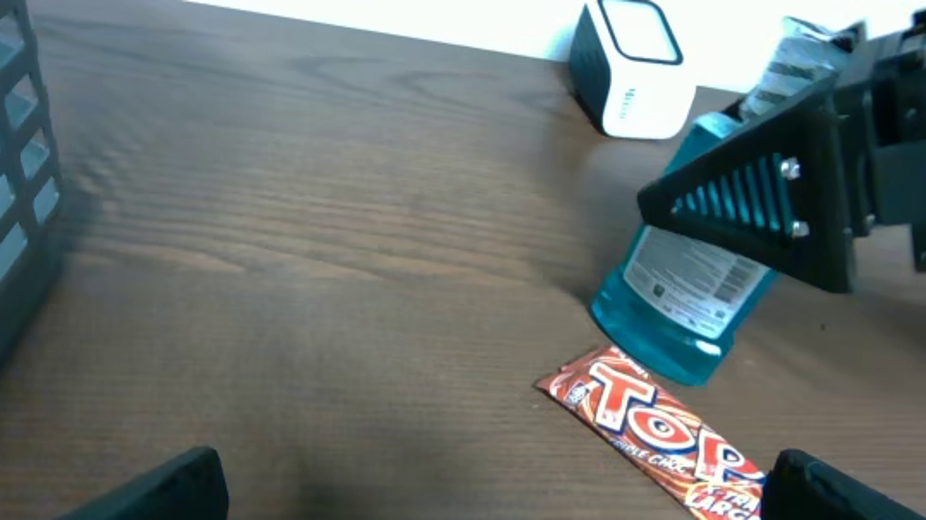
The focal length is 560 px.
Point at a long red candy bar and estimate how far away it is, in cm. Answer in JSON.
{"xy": [600, 385], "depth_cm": 28.4}
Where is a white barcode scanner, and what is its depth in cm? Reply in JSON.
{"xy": [631, 78], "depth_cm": 46.5}
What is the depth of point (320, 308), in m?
0.295
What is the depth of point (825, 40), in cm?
21.3
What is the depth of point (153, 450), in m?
0.225
